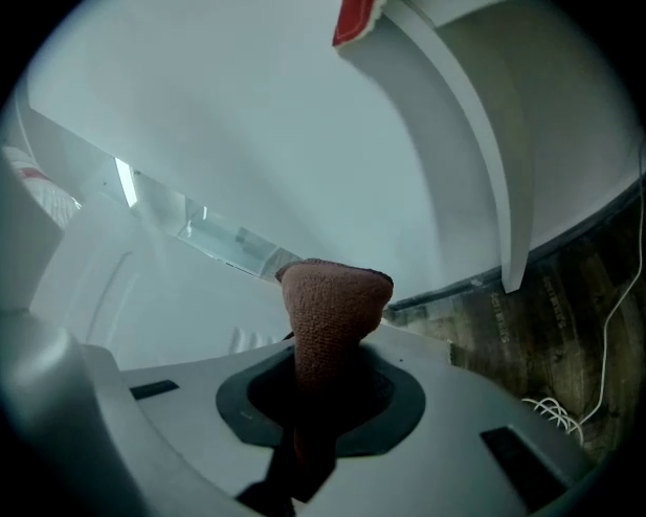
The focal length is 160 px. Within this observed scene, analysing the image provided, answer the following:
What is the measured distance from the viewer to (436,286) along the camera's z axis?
473 millimetres

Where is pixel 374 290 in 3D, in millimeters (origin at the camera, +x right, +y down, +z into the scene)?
(29, 18, 85)

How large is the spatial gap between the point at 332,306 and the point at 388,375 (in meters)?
0.04

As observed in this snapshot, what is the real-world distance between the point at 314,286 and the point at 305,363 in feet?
0.14

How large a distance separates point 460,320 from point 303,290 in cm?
64.8

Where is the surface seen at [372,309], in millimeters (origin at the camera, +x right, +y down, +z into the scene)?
(27, 28, 83)

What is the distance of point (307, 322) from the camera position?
78mm

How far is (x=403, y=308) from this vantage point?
66.7 cm

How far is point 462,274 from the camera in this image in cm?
39.9

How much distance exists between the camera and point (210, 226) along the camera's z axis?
2.89m

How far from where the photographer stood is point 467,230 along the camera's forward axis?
0.28 metres

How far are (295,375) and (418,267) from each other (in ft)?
1.46

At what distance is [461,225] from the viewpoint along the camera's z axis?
272 millimetres

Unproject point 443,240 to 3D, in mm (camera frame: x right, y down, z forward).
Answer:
(280, -43, 315)

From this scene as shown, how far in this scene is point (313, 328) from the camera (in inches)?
3.02

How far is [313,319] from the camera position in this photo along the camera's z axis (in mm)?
78
